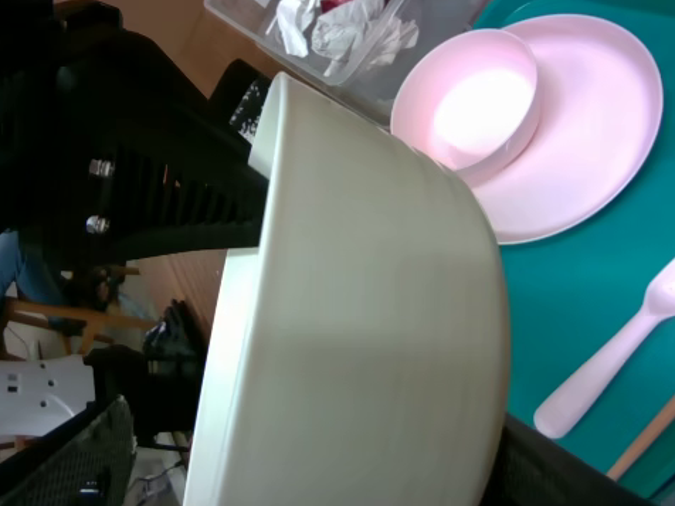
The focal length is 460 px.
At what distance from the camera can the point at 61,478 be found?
6.5 cm

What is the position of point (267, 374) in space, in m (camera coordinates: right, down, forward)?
(-0.010, 0.016, 0.062)

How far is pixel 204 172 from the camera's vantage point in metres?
0.134

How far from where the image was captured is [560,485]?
0.063 m

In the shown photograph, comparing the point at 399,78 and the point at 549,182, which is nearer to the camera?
the point at 549,182

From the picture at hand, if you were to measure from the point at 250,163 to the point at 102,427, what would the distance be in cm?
9.1

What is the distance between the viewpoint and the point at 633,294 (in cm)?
31.3

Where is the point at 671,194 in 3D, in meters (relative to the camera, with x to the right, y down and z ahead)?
(0.213, -0.037, 0.313)

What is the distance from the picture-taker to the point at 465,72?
40.4cm

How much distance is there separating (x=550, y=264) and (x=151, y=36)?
2.435 feet

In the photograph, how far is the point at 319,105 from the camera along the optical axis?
86 millimetres

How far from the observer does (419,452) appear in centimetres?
7.2

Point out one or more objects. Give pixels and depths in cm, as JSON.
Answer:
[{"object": "pale pink plate", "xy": [594, 126], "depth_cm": 34.6}, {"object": "small pink bowl", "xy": [477, 114], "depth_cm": 40.3}]

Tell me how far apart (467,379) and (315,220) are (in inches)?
1.39

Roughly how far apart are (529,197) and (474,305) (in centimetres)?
31.4

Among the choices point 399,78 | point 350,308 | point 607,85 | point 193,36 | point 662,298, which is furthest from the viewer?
point 193,36

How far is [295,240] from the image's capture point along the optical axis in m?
0.067

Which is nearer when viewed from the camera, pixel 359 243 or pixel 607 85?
pixel 359 243
